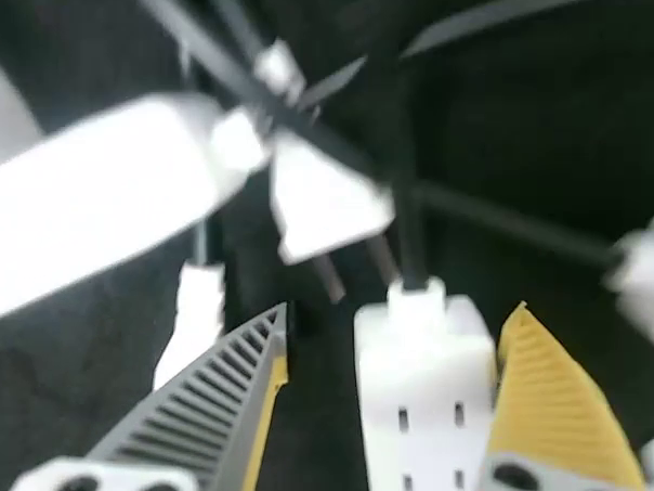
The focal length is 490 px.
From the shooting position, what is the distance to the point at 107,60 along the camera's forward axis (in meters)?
0.091

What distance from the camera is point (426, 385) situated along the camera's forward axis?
0.104 m

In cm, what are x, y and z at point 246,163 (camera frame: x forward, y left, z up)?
(8.5, 1.4, 1.4)

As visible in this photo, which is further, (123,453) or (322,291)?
(322,291)

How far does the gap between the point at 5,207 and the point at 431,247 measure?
0.081 metres

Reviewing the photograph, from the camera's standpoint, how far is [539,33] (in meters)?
0.092

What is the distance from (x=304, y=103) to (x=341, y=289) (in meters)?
0.042

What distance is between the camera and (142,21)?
89mm

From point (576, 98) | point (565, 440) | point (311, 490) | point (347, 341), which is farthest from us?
point (311, 490)

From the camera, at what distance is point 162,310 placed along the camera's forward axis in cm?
11.3

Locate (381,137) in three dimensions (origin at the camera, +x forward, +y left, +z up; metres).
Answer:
(0.098, -0.011, 0.021)

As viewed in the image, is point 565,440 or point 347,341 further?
point 347,341

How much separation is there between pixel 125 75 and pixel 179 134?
0.027 metres

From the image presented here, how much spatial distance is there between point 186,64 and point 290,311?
0.187 feet

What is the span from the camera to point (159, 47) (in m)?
0.091

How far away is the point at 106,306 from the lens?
0.369ft

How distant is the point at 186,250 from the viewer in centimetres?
10.7
